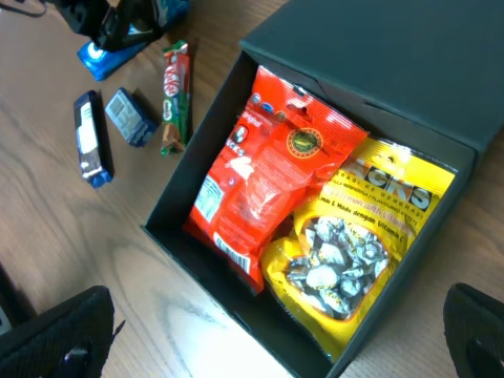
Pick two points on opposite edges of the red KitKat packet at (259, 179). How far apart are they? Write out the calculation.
Real size ≈ 14.9 cm
Opposite edges: (215, 244), (315, 98)
Size in the image = √((315 - 215)² + (244 - 98)²) = 177 px
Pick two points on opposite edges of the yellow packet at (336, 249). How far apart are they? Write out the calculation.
Real size ≈ 15.6 cm
Opposite edges: (293, 316), (403, 147)
Size in the image = √((403 - 293)² + (316 - 147)²) = 202 px
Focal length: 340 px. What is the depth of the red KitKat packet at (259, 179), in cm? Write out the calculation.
Distance from the camera = focal length · real size / size in the image = 340 · 14.9 / 177 = 28.6 cm
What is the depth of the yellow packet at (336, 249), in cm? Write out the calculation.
Distance from the camera = focal length · real size / size in the image = 340 · 15.6 / 202 = 26.3 cm
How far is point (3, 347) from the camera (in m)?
0.064
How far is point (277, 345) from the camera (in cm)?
23.6
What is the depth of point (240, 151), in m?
0.289
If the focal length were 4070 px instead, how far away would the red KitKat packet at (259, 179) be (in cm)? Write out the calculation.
Distance from the camera = focal length · real size / size in the image = 4070 · 14.9 / 177 = 342.6 cm
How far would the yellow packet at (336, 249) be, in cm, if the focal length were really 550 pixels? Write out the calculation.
Distance from the camera = focal length · real size / size in the image = 550 · 15.6 / 202 = 42.5 cm
